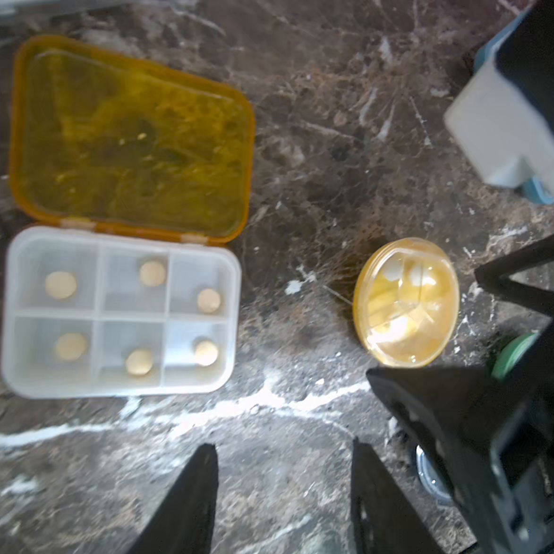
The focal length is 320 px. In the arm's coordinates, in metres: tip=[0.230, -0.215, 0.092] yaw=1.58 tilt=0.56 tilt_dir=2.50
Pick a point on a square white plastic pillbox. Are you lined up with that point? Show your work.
Square white plastic pillbox: pixel (124, 315)
Spot straight below the gripper: (228, 377)
Gap right in the image ≈ -0.050 m
Gap up in the image ≈ 0.034 m
Image right, in the arm's axes = (cos(yaw), sin(yaw)) = (cos(1.58), sin(1.58)) = (-0.009, 1.000)
Image up, in the arm's axes = (-sin(yaw), cos(yaw)) = (-1.000, -0.009)
Move = gap right × image right + gap up × image up = -0.050 × (-0.009, 1.000) + 0.034 × (-1.000, -0.009) = (-0.034, -0.050) m
New position = tip + move = (0.230, -0.215) + (-0.034, -0.050) = (0.196, -0.265) m
Length of the move = √((-0.034)² + (-0.050)²) = 0.060 m
Lined up (within 0.02 m)? 0.060 ≥ 0.02, so no
